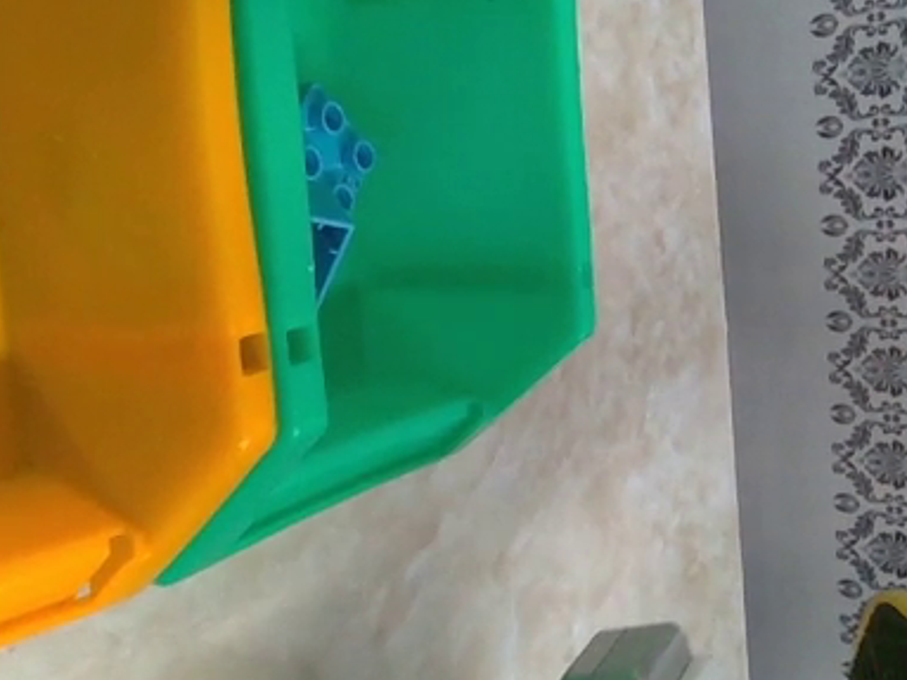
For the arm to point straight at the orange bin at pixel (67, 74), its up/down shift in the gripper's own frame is 0.03 m up.
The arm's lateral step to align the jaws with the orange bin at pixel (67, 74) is 0.06 m left.
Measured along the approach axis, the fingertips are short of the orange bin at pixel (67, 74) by 0.11 m.
